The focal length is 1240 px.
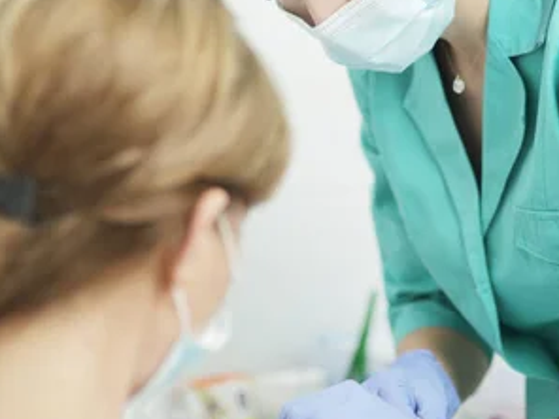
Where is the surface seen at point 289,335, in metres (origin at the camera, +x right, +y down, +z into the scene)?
(0.02, 0.21, 2.13)

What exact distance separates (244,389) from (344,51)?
0.79m

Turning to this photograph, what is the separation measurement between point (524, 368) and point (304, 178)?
2.11 feet

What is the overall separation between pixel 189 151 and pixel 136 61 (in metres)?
0.07

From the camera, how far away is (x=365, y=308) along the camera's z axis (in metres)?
2.14

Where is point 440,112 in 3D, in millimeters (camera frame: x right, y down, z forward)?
(195, -117, 1480)

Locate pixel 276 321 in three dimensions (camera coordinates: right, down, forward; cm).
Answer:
(0, 19, 211)

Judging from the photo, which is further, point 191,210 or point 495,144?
point 495,144

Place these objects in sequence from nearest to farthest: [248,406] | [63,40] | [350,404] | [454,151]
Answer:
[63,40]
[350,404]
[454,151]
[248,406]

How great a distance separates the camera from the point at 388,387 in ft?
4.52

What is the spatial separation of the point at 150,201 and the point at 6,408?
0.57 ft

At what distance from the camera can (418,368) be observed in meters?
1.46

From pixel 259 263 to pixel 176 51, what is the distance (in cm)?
123

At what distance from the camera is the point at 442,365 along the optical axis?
1570 millimetres

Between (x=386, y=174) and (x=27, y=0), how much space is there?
833 mm

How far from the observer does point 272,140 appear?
3.05 ft

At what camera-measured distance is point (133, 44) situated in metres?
0.85

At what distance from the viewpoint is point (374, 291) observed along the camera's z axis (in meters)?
2.11

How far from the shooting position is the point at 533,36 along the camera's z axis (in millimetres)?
1333

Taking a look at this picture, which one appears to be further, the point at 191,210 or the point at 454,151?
the point at 454,151

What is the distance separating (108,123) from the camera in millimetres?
846

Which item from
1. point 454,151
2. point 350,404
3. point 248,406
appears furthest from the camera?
point 248,406
